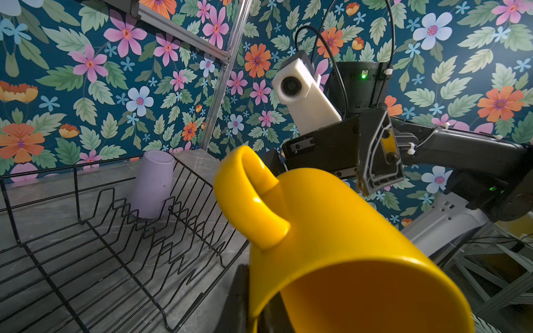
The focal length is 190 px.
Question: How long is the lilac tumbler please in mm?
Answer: 143 mm

